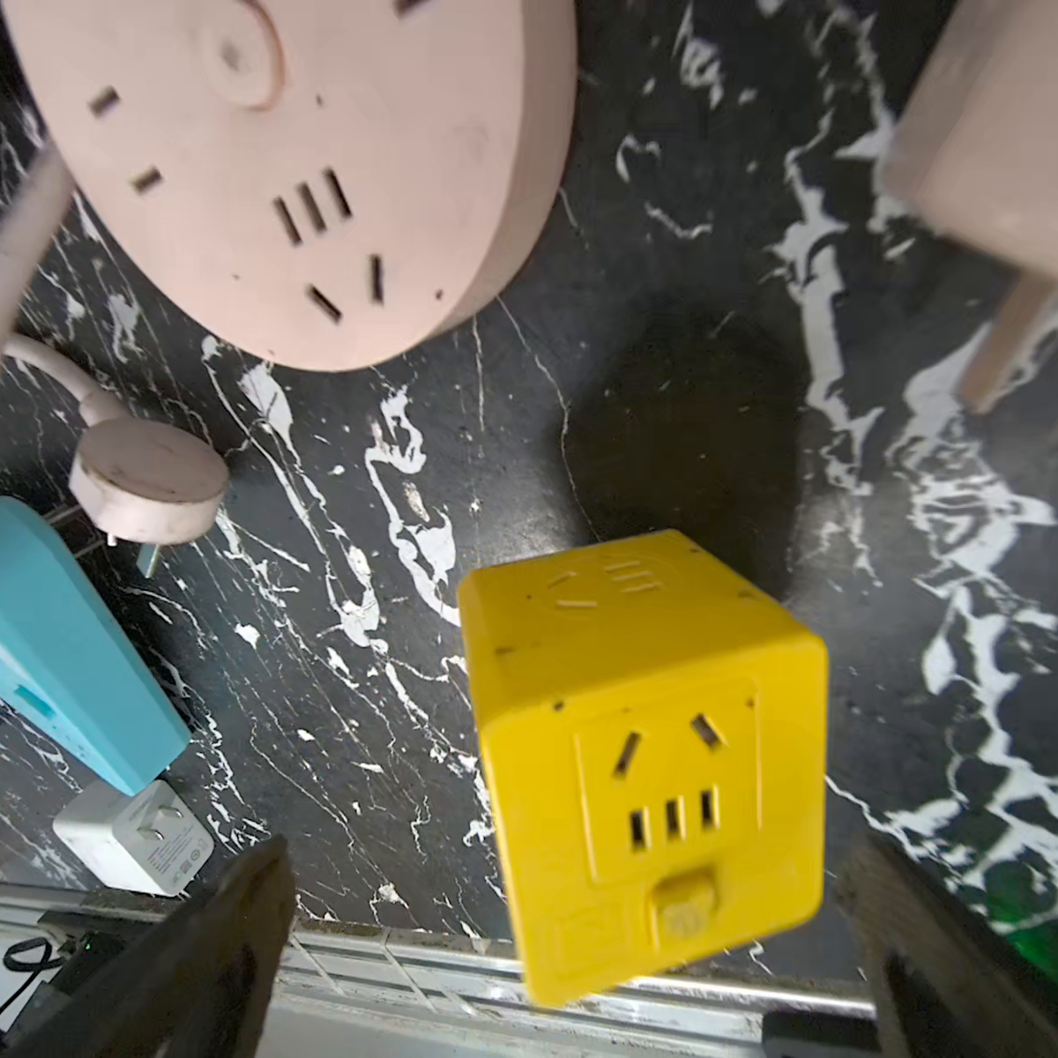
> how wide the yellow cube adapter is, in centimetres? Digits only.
5.7
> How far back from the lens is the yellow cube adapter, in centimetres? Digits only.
9.2
